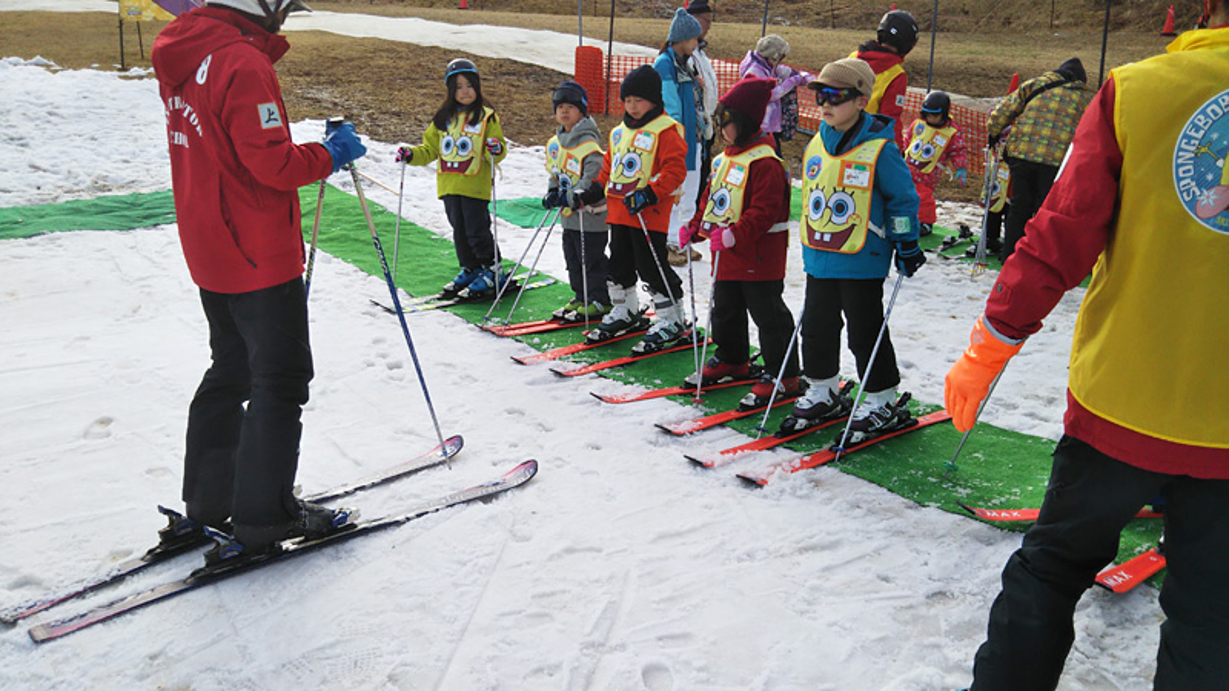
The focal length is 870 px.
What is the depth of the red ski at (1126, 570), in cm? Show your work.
Edges: (1099, 585), (1164, 555)
Physical size ≈ 26.2 cm
Size in the image = √((1164 - 1099)² + (585 - 555)²) = 72 px
Distance = focal length × physical size / size in the image = 870 × 26.2 / 72 = 316.6 cm
